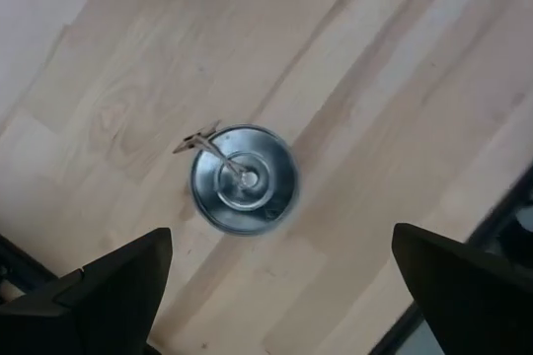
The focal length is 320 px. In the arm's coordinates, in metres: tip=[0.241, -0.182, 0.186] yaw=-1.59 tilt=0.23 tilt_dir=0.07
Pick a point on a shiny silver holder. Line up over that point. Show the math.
Shiny silver holder: pixel (244, 172)
Going straight down, the gripper lands at: (269, 189)
Offset right in the picture ≈ -0.017 m
Offset up in the picture ≈ 0.013 m
Picture right, in the arm's axes = (cos(yaw), sin(yaw)) = (cos(-1.59), sin(-1.59)) = (-0.019, -1.000)
Picture up, in the arm's axes = (-sin(yaw), cos(yaw)) = (1.000, -0.019)
Move = offset right × picture right + offset up × picture up = -0.017 × (-0.019, -1.000) + 0.013 × (1.000, -0.019) = (0.013, 0.017) m
Target = tip + move = (0.241, -0.182) + (0.013, 0.017) = (0.254, -0.165) m
Length of the move = √(0.013² + 0.017²) = 0.021 m
Lined up before moving (within 0.02 m)? 0.021 ≥ 0.02, so no
